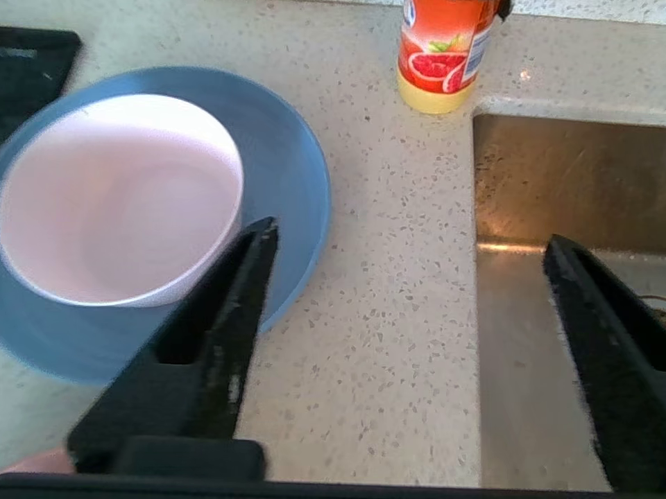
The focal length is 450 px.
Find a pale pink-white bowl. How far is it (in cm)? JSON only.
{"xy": [118, 206], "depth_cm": 23.7}
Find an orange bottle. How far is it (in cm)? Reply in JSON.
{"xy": [445, 30], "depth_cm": 24.5}
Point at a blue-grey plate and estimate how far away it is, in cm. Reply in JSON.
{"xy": [75, 342], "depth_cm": 20.5}
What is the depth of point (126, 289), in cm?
22.1
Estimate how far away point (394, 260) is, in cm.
24.9
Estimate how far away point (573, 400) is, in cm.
44.5
